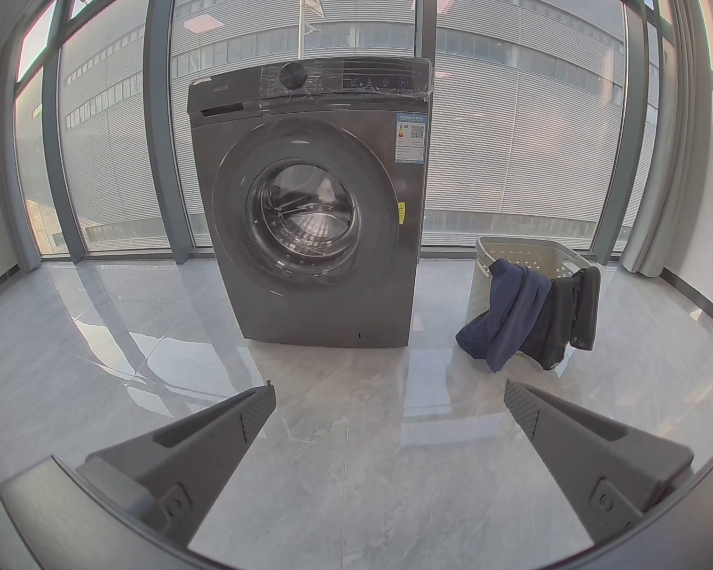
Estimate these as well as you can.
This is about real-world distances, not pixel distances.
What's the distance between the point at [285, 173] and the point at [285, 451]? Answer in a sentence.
The straight-line distance between the point at [285, 173] and the point at [285, 451] is 68.8 centimetres.
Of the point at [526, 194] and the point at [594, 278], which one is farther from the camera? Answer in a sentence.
In terms of distance to the camera, between the point at [594, 278] and the point at [526, 194] the larger belongs to the point at [526, 194].
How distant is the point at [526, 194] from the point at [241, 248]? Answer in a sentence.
The vector from the point at [241, 248] to the point at [526, 194] has a length of 153.4 centimetres.
